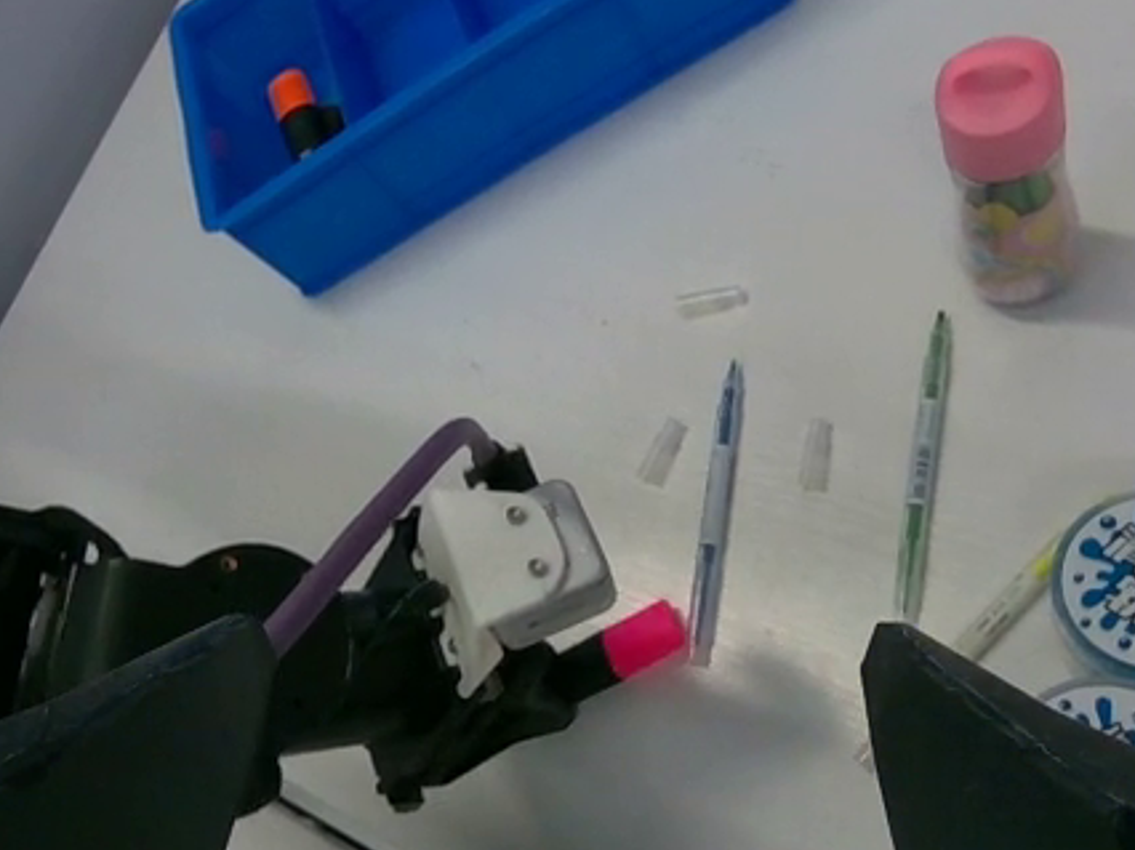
In the real world, how wide is the pink-capped bottle at (1000, 89)? 3.7 centimeters
Compute the depth of the green pen at (936, 371) in camera coordinates. 45.5 centimeters
Estimate the camera's range to the blue-grey pen at (728, 422). 49.2 centimeters
